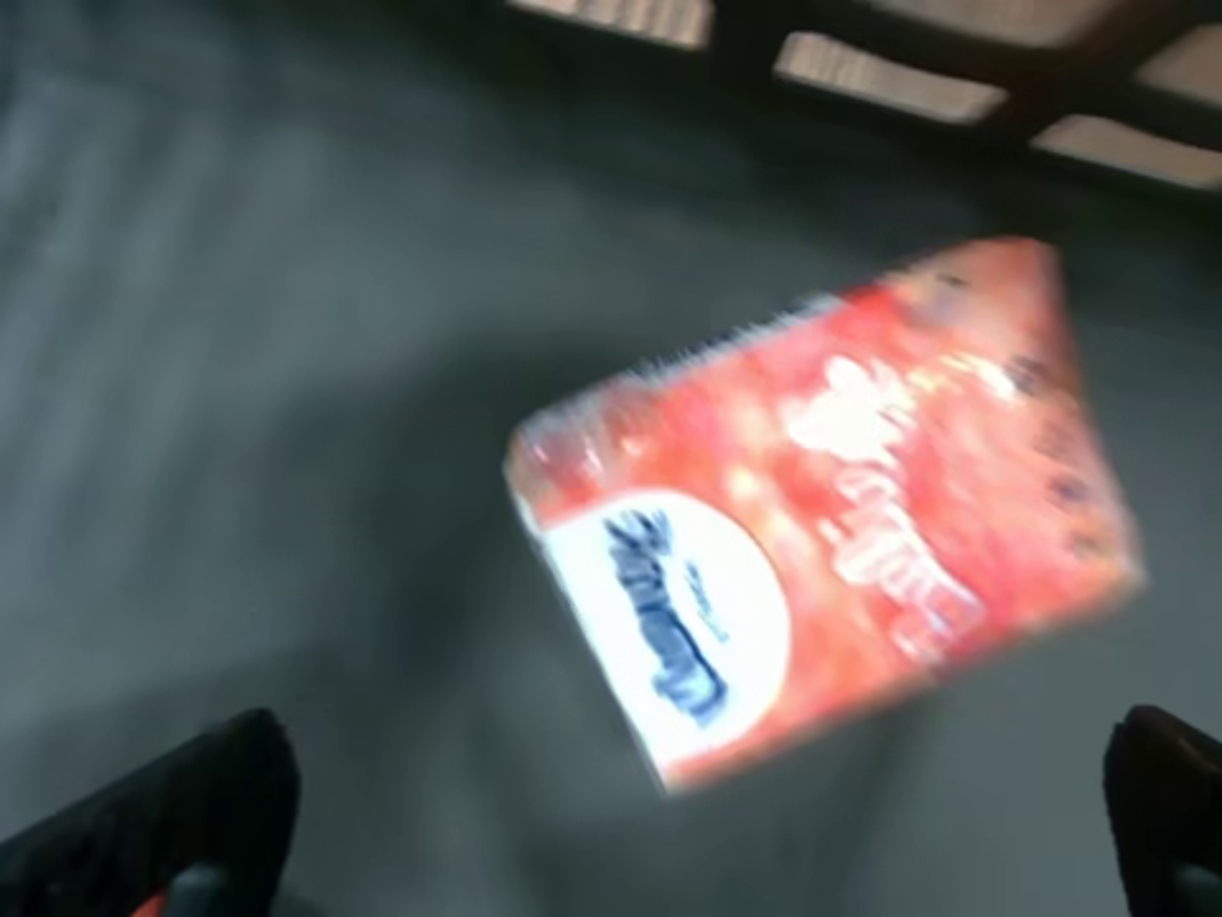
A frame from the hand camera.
How wide do my fingers need to spread to hold the gummy bag? Reply in plain English.
To grasp the gummy bag, the gripper must open about 52 mm.
Work out how far the gummy bag is from the camera's viewpoint. Reply in plain English.
The distance between the lens and the gummy bag is 109 mm.
